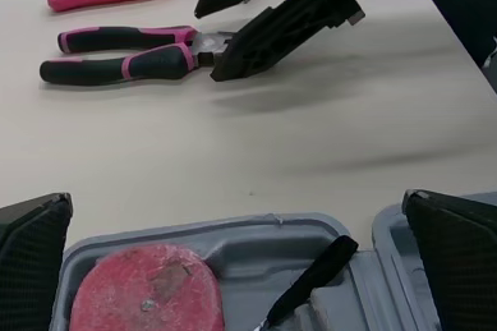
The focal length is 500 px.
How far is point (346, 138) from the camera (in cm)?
26.5
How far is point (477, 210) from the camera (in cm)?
8.1
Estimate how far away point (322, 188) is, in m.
0.25
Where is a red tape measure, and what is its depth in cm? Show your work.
Pixel: (145, 320)
Endpoints: (68, 328), (222, 314)
Size in pixels = sqrt((222 - 68)^2 + (328 - 314)^2) = 155 px
True size: about 6.0 cm
Distance = focal length * true size / size in pixels = 500 * 6.0 / 155 = 19.4 cm
